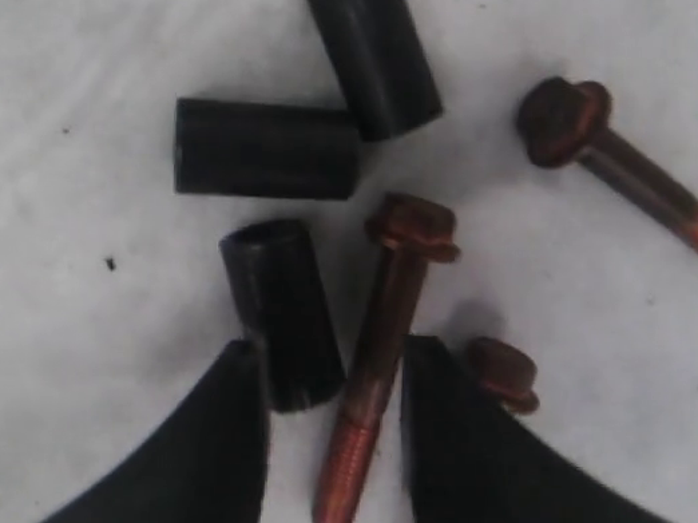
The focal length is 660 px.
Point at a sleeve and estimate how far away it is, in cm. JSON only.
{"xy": [282, 317], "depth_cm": 12.6}
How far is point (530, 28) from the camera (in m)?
0.147
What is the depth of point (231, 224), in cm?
13.3
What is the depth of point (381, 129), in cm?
12.8
